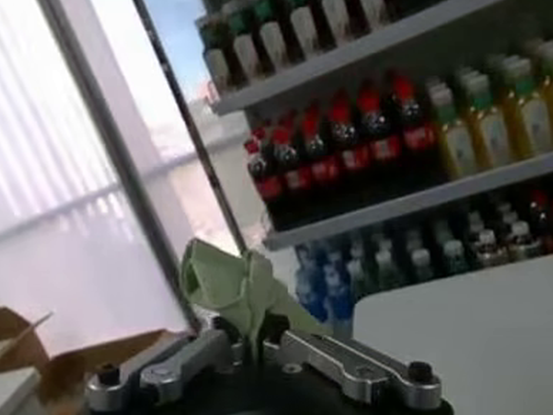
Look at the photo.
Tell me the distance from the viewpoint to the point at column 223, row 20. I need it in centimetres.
It's about 107.9 centimetres away.
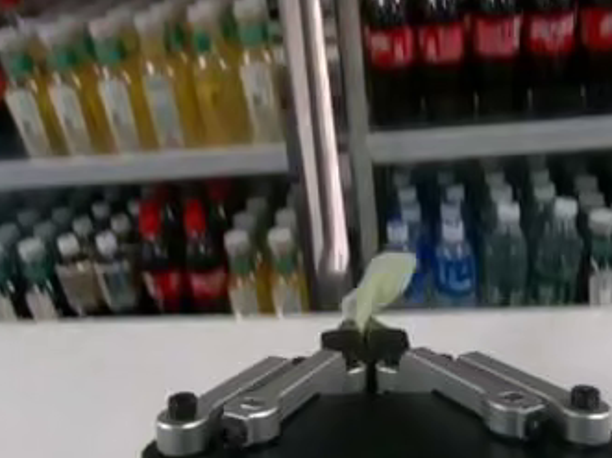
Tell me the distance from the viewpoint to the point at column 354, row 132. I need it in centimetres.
It's about 83.4 centimetres away.
